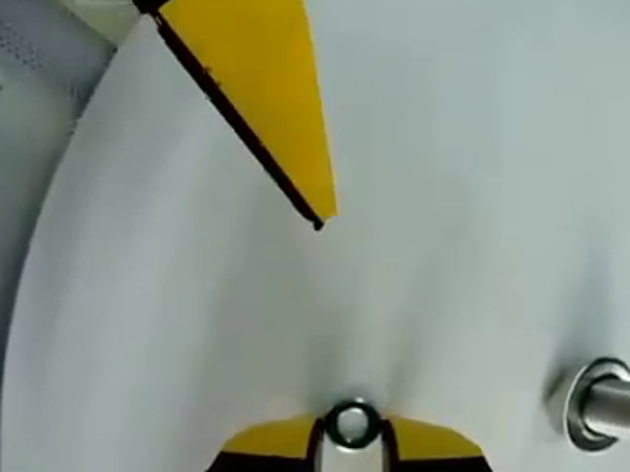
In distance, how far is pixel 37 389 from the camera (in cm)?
12.8

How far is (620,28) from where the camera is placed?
160 millimetres

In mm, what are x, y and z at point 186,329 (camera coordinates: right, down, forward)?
(-47, 33, 131)

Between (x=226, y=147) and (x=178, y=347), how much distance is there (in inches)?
3.10

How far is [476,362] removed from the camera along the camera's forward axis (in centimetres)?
12.1

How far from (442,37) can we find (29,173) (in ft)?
0.686

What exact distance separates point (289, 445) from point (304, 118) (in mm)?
75

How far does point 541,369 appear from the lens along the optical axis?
11.8cm

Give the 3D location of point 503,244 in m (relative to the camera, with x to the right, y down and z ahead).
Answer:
(0.070, 0.003, 0.131)

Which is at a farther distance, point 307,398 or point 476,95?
point 476,95

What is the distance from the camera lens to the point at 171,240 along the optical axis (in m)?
0.140

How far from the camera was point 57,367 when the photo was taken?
0.427 ft

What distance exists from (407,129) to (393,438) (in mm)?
112

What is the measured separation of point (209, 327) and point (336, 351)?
4.5 cm

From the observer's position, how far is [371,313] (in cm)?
12.8

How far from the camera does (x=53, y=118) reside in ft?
0.513

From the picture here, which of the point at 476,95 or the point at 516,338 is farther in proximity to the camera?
the point at 476,95

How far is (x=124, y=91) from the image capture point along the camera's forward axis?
163mm

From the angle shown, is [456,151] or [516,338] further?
[456,151]

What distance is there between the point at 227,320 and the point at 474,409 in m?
0.092

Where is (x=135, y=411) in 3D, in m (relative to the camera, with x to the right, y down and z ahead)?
(-0.069, 0.065, 0.124)
